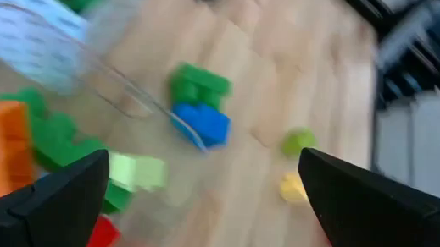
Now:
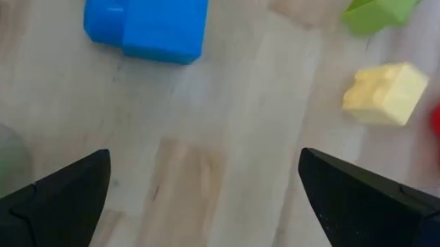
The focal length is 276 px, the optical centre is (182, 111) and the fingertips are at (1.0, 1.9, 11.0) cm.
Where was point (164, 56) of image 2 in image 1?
[209, 140]
